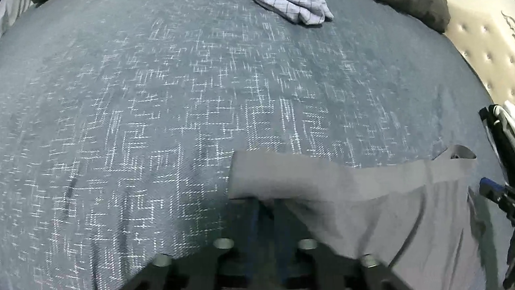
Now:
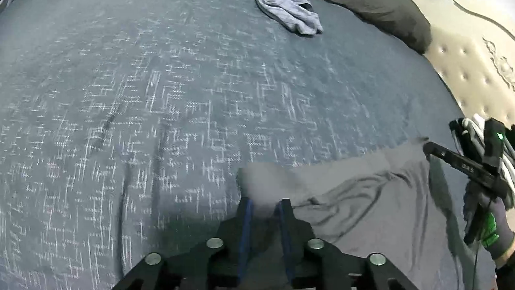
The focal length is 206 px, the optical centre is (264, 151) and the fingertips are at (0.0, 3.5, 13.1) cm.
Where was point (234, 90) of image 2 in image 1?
[213, 122]
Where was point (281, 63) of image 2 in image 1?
[281, 69]
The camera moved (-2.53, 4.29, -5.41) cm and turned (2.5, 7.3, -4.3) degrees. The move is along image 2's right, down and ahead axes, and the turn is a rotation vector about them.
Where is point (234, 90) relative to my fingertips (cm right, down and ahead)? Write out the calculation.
Match in image 1: (213, 122)
Lens distortion: small
With the camera's turn undone = (213, 122) rotated by (-2.5, -7.3, 4.3) degrees = (187, 125)
Shift in x = 187 - 234 = -47 px
Pixels from centre = 187 - 264 = -77 px
Depth = (focal length * move right - pixels from centre * move ahead) / shift = (206 * (-2.53) - (-77) * (-5.41)) / (-47) = (-521.18 - 416.57) / (-47) = -937.75 / (-47) = 20.0 cm
Right of the camera ≈ -3.1 cm
Down from the camera ≈ -6.2 cm
From the fingertips = (right, down, depth) - fingertips = (-3.1, -6.2, 20.0) - (0.0, 3.5, 13.1) = (-3.1, -9.7, 6.9) cm
Would closing now pinch that exact spot? no
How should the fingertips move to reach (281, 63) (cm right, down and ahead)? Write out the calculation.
Match in image 1: (281, 69)
Lens distortion: small
With the camera's turn undone = (281, 69) rotated by (-2.5, -7.3, 4.3) degrees = (260, 80)
Shift in x = 260 - 281 = -21 px
Pixels from centre = 260 - 264 = -4 px
Depth = (focal length * move right - pixels from centre * move ahead) / shift = (206 * (-2.53) - (-4) * (-5.41)) / (-21) = (-521.18 - 21.64) / (-21) = -542.82 / (-21) = 25.8 cm
Right of the camera ≈ 2.4 cm
Down from the camera ≈ -11.8 cm
From the fingertips = (right, down, depth) - fingertips = (2.4, -11.8, 25.8) - (0.0, 3.5, 13.1) = (2.4, -15.3, 12.7) cm
Would closing now pinch that exact spot? no
